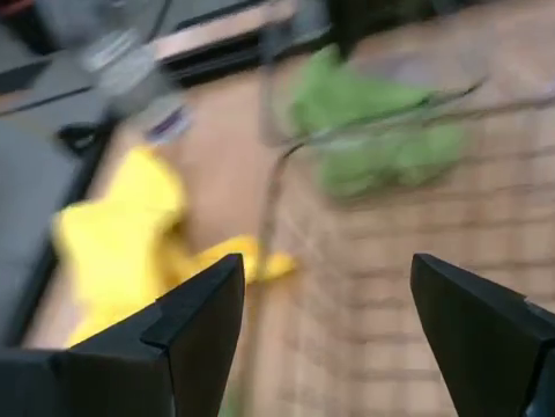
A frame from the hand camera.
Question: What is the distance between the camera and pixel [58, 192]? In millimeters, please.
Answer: 2128

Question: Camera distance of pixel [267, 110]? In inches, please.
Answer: 18.3

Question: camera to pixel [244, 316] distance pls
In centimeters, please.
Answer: 31.5

